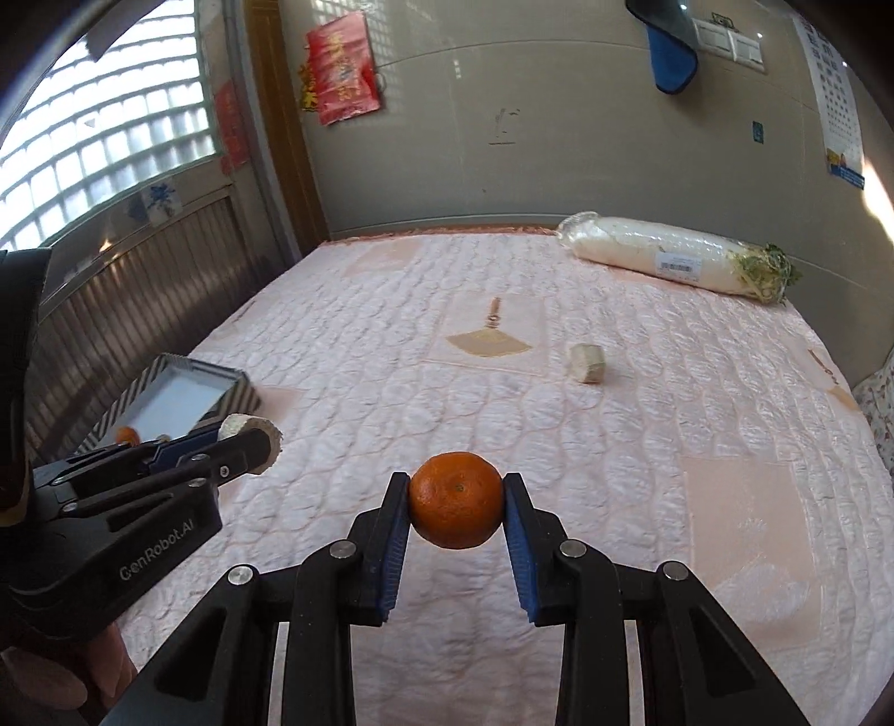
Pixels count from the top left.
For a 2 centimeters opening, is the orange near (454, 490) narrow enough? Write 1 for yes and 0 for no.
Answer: 0
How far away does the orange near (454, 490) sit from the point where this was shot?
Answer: 10.4 centimeters.
